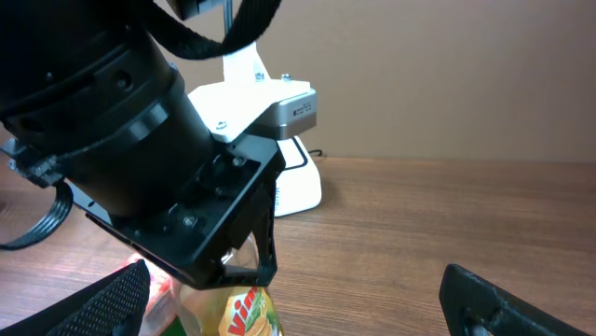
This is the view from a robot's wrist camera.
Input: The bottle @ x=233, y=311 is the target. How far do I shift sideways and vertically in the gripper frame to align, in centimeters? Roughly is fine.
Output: Move the gripper 4 cm to the left and 8 cm down.
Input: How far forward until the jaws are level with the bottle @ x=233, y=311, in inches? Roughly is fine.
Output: That'd be 2 in.
